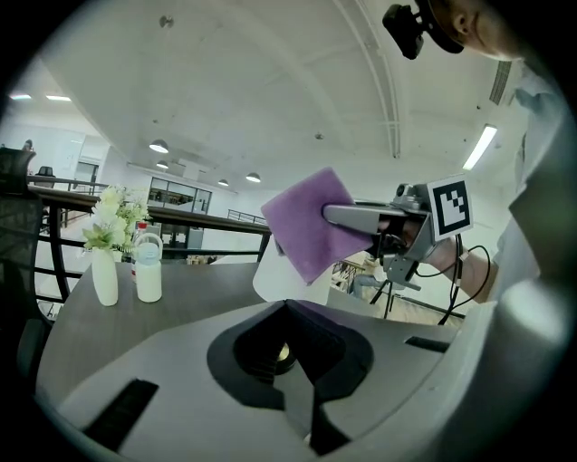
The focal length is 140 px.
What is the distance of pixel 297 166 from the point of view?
4437 millimetres

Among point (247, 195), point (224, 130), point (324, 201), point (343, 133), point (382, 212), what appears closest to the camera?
point (382, 212)

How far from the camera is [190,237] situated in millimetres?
6411

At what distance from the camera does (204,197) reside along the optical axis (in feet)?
19.676

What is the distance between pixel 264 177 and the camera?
534.4cm

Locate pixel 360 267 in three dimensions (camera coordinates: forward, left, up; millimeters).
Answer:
(1729, -990, -510)

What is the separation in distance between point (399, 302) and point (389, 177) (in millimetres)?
2955

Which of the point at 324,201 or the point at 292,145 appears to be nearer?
the point at 324,201

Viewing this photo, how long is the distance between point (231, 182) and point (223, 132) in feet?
10.198

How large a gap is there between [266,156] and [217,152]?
2.054 m

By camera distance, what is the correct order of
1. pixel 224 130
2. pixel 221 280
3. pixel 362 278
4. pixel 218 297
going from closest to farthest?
pixel 218 297, pixel 221 280, pixel 362 278, pixel 224 130

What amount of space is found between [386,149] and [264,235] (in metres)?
3.811

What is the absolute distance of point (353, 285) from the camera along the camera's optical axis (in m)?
2.159

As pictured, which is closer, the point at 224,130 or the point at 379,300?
the point at 379,300

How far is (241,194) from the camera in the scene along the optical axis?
6274 mm

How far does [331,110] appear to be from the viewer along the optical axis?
2194mm

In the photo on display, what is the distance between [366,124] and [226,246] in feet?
21.447

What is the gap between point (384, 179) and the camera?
9.544ft

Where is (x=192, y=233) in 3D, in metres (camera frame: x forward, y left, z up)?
(6.469, 5.183, -0.128)

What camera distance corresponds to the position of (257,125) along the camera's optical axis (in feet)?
10.151

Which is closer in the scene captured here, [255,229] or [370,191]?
[255,229]

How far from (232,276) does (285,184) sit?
4.488 m

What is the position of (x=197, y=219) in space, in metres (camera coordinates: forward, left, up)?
(0.696, 0.526, 0.065)
